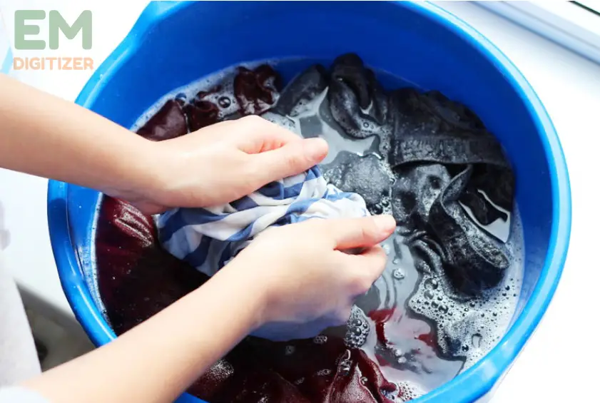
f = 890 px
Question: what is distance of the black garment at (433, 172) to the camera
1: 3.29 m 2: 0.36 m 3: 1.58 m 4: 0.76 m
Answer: 4

